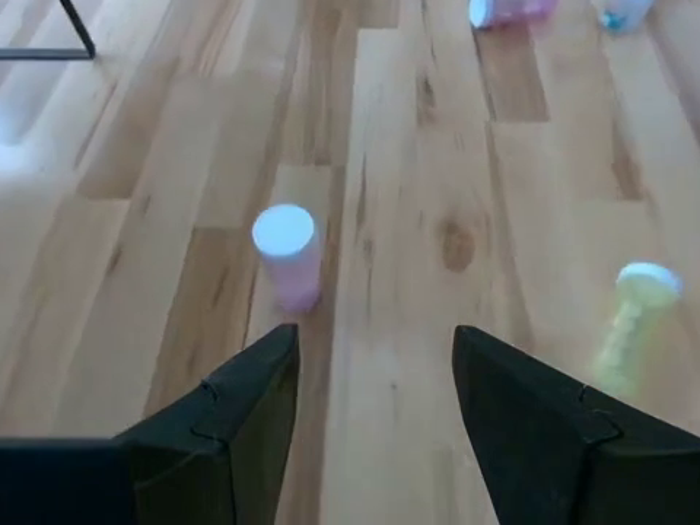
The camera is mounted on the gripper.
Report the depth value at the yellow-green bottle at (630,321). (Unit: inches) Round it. 9 inches
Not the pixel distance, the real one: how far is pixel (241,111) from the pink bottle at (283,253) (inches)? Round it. 7 inches
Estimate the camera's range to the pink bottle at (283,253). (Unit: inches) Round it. 8 inches
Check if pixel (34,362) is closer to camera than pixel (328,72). yes
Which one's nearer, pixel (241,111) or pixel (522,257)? pixel (522,257)
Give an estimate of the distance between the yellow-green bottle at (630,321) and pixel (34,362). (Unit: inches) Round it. 12 inches
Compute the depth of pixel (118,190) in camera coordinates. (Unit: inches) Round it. 11 inches
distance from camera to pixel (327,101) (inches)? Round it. 13 inches
